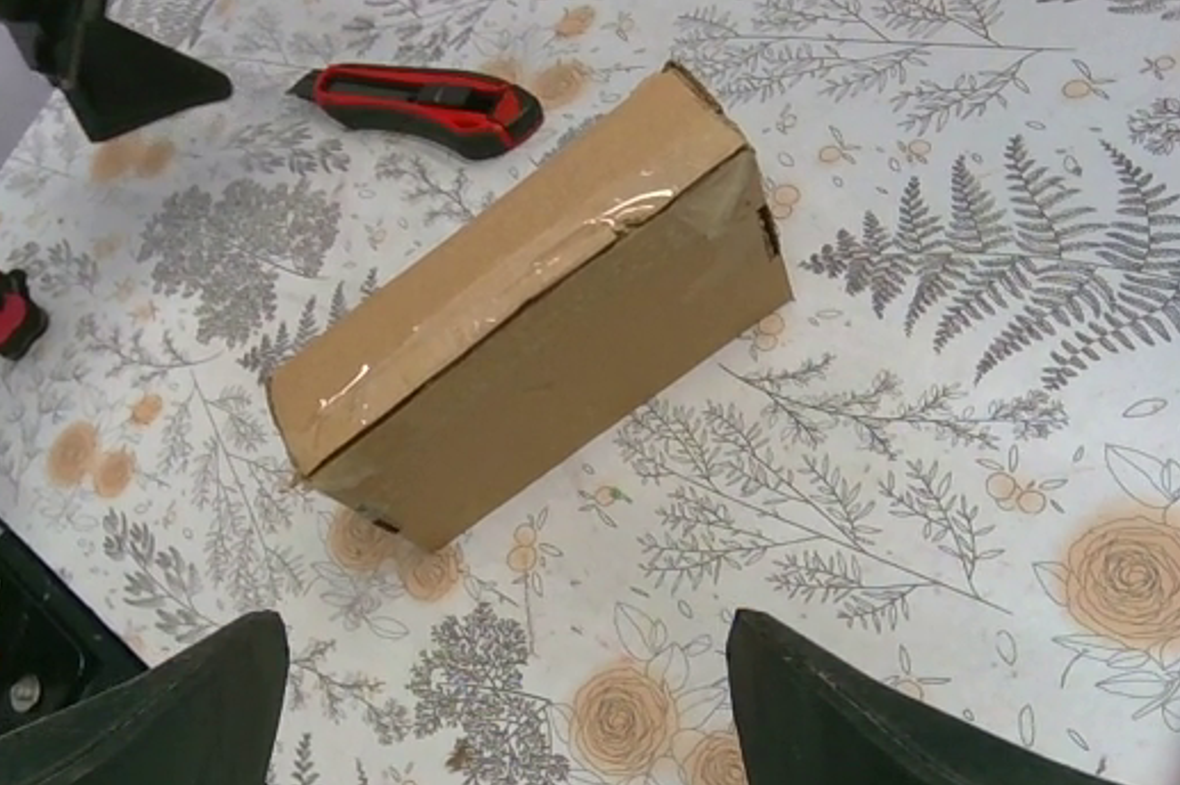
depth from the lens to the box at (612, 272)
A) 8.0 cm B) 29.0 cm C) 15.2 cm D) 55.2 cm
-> B
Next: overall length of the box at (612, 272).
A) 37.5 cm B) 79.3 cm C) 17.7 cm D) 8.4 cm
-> C
